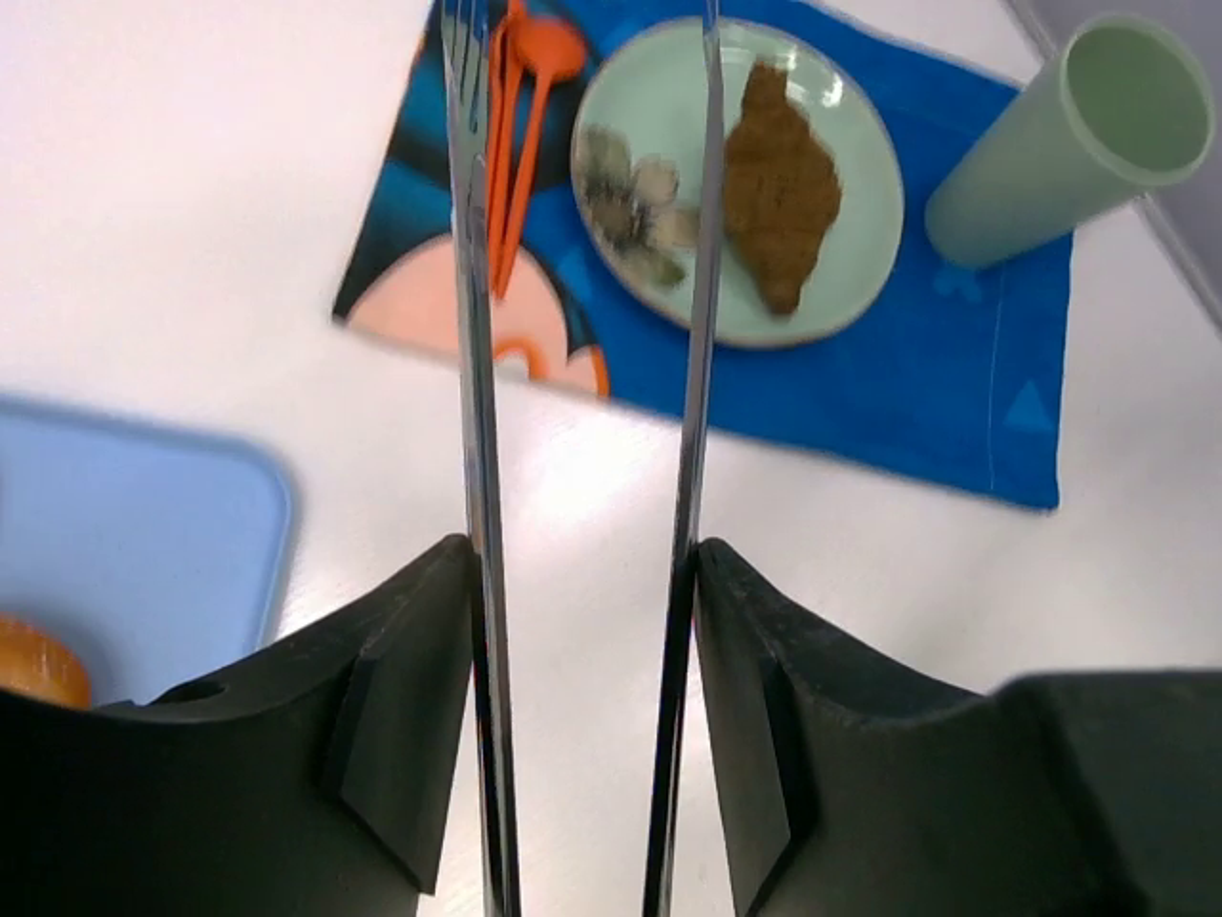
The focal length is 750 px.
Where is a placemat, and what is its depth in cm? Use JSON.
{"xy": [940, 390], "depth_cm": 44.2}
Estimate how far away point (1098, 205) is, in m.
0.372
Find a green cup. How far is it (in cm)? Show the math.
Location: (1114, 123)
Edge pixels: (1013, 103), (1119, 203)
Size in pixels = √((1119 - 1013)² + (203 - 103)²) = 146 px
True size ≈ 7.2 cm
Depth = focal length · true size / size in pixels = 750 · 7.2 / 146 = 37.0 cm
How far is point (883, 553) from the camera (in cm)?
42.1
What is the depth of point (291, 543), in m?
0.351
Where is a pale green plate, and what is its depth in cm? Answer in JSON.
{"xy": [646, 94], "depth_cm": 42.3}
